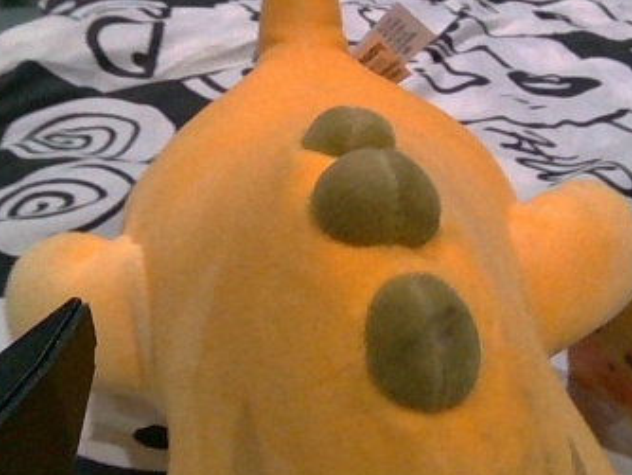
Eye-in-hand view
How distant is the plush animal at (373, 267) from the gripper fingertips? Estimated at 1.9 cm.
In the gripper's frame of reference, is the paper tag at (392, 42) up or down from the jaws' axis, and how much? You'd move 3.8 cm down.
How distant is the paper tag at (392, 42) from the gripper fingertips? Estimated at 20.7 cm.
